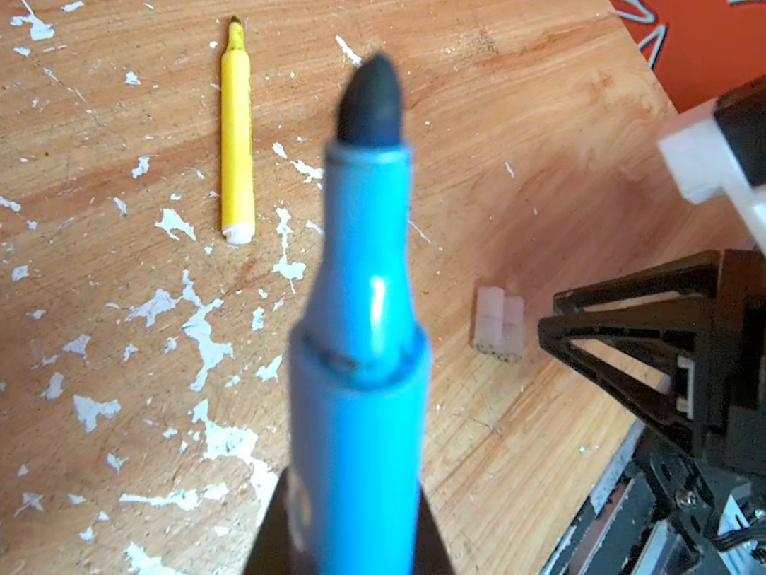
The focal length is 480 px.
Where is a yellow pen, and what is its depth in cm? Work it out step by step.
Location: (237, 143)
Edges: (238, 17), (238, 244)
Size in pixels = 244 − 17 = 227 px
Real size ≈ 12.3 cm
Distance from the camera = focal length × real size ÷ size in pixels = 480 × 12.3 ÷ 227 = 26.0 cm
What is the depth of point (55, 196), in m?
0.204
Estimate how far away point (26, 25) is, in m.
0.221
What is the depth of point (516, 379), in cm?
28.9
